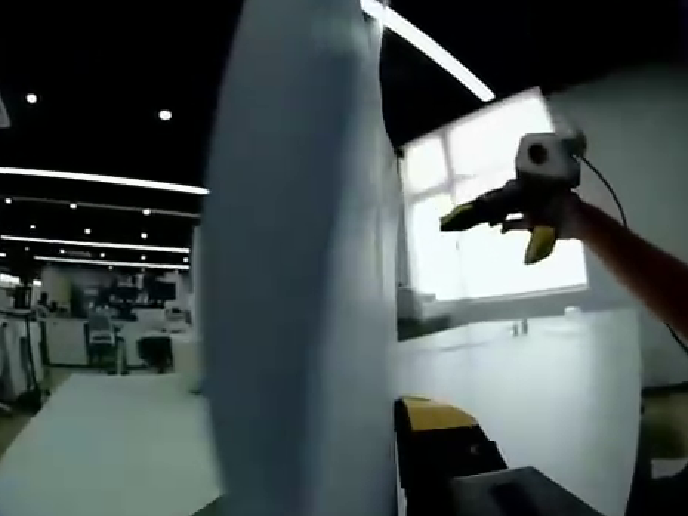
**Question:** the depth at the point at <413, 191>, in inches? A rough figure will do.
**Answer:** approx. 133 in

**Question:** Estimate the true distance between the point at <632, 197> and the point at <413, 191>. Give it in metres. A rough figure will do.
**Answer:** approx. 2.31 m

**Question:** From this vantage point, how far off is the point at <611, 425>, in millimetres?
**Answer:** approx. 269 mm

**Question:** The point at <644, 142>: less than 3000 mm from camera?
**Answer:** yes

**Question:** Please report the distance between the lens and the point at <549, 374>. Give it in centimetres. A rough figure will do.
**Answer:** approx. 59 cm

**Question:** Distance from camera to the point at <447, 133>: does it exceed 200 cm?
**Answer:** yes

